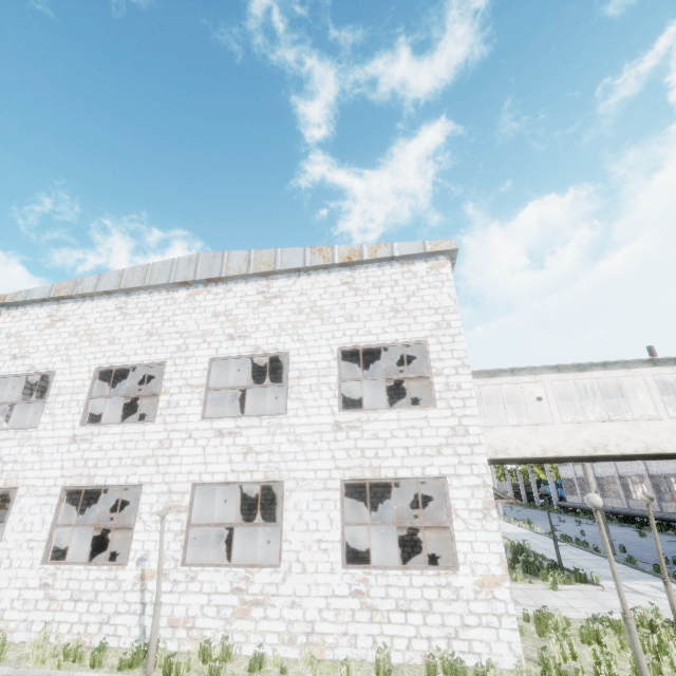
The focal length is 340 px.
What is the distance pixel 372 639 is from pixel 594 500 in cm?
598

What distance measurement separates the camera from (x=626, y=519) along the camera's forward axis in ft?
102

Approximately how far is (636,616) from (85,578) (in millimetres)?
15402

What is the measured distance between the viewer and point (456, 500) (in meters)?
8.79

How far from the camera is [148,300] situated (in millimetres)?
13188

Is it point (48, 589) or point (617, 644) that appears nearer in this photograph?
point (617, 644)

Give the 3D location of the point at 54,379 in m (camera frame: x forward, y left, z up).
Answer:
(12.46, 10.46, -1.54)

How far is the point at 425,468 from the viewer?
30.2 ft

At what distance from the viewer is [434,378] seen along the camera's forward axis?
33.2 feet

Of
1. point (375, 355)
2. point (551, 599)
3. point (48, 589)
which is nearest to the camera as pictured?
point (48, 589)

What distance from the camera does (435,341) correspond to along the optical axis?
416 inches

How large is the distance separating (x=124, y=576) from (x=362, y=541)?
1092 cm

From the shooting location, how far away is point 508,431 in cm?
1160

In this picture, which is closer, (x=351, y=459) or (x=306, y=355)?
(x=351, y=459)

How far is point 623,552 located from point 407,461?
1873cm

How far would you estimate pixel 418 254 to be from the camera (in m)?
11.6

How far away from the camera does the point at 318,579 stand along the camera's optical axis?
862 centimetres

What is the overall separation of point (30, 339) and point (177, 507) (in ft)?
31.7

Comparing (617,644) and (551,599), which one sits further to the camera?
(551,599)

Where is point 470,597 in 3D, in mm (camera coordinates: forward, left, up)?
(7969, -3125, -6114)

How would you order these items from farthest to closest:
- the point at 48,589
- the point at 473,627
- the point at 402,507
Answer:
the point at 402,507, the point at 48,589, the point at 473,627

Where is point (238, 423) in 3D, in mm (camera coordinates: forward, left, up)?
(10617, 3135, -2671)

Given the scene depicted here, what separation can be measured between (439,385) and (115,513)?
1991 centimetres
